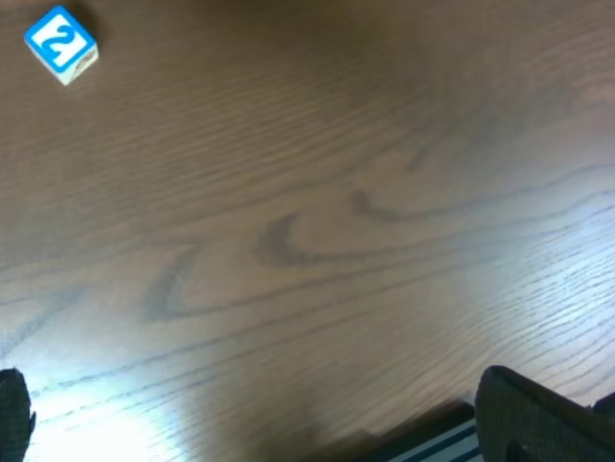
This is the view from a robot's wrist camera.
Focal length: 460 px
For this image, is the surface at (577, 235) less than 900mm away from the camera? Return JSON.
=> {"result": true}
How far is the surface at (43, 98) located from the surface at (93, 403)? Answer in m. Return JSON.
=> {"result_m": 0.207}
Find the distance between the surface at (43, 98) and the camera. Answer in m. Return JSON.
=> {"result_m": 0.276}
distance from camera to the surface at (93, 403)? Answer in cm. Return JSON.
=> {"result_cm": 30.0}
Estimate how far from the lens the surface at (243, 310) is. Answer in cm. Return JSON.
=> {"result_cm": 33.6}
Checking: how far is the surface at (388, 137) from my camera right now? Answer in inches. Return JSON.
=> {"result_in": 14.6}
